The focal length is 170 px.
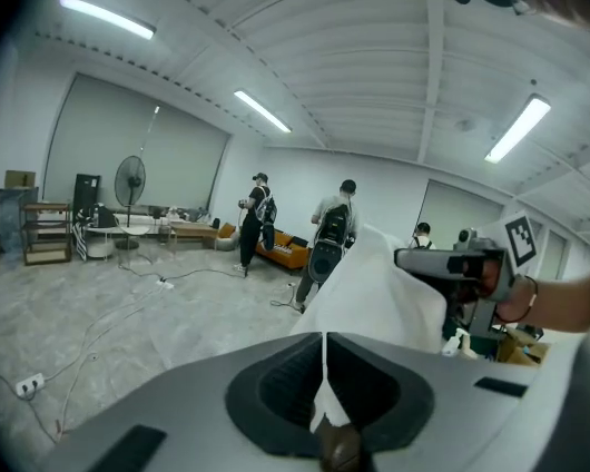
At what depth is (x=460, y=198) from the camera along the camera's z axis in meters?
2.202

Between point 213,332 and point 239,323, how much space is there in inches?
11.55

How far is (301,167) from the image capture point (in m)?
3.937

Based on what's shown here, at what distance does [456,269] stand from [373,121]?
117.33 inches

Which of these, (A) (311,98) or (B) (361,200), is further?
(B) (361,200)

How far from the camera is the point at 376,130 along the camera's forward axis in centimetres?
241.3

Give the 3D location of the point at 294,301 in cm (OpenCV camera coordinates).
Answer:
(-2.2, 92.1, 229.1)

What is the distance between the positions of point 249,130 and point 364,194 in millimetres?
3280

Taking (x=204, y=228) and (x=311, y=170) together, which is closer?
(x=204, y=228)

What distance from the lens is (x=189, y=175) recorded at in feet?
11.624

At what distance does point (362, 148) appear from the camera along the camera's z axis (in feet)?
10.033

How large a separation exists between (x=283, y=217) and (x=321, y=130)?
83.49 inches

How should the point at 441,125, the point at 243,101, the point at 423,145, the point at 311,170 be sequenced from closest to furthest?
the point at 441,125
the point at 423,145
the point at 243,101
the point at 311,170

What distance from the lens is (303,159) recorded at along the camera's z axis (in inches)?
154.13

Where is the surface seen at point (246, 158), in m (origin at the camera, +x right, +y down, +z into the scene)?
(-1.303, -2.035, 4.266)

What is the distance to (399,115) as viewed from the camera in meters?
1.804

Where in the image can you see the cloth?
(381,286)

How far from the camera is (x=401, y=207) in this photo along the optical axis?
277.0 cm
